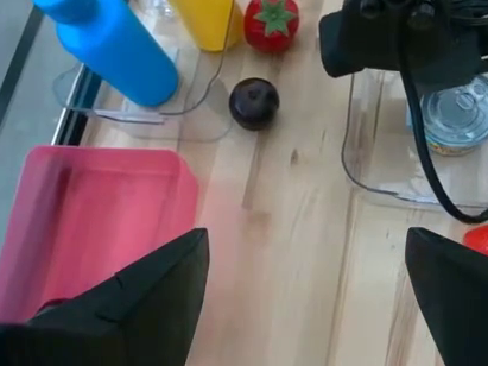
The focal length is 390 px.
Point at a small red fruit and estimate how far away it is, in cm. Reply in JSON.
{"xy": [270, 23], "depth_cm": 42.4}
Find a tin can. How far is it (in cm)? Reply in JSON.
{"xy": [463, 109], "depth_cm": 38.4}
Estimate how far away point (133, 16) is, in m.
0.38
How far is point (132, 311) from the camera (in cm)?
6.1
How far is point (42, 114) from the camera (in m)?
1.57
